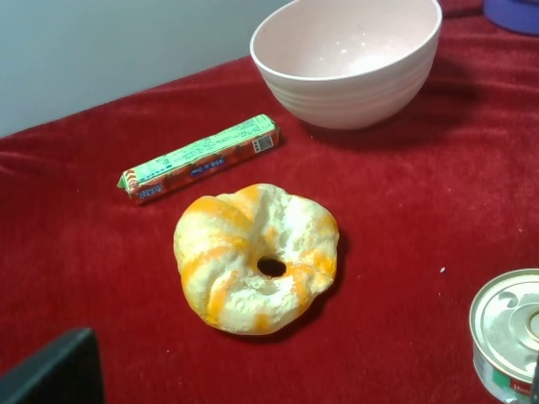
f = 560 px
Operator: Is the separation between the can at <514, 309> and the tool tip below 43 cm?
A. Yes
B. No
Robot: A
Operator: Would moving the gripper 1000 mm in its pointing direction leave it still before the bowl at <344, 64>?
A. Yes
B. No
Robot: B
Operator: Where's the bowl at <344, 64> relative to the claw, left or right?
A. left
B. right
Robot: B
